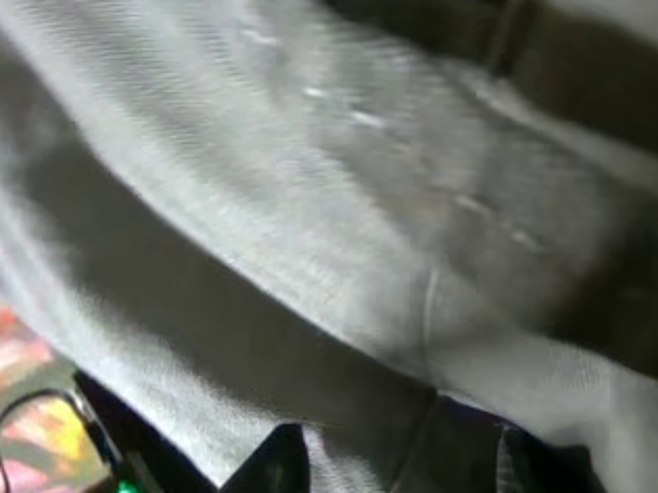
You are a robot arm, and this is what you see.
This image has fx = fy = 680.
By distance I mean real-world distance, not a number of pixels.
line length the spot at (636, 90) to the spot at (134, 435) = 41 centimeters
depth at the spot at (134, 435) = 42 centimeters
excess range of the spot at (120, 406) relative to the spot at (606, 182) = 37 centimeters
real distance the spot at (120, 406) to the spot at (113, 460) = 3 centimeters
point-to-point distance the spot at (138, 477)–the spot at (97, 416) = 5 centimeters
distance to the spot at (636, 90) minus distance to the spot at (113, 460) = -37 centimeters
